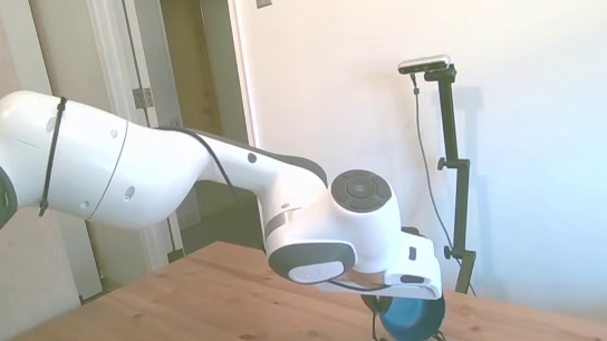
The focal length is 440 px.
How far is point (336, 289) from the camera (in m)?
0.697
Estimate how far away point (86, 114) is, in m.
0.408
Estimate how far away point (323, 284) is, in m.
0.695
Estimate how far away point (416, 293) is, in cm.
65.3
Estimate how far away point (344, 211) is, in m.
0.500
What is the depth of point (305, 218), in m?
0.529
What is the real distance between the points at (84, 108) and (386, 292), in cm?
49.0
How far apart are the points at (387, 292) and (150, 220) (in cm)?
39.3
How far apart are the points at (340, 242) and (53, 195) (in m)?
0.311
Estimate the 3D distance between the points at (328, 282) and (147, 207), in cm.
35.1
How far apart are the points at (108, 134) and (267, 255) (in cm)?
24.2
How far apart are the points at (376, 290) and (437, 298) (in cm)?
8.9
